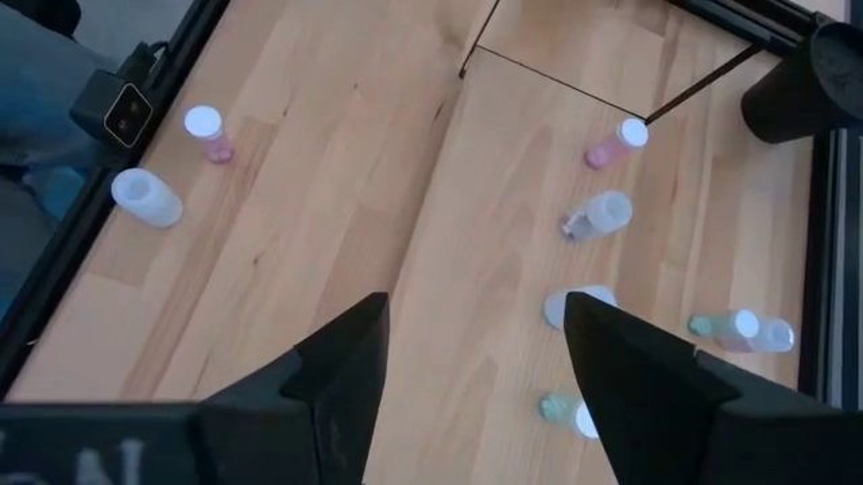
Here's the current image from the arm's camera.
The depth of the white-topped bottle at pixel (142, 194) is 318 mm.
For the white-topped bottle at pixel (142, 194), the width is 32 mm.
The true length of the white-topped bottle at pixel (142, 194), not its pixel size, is 60 mm.
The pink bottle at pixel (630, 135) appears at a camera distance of 377 mm.
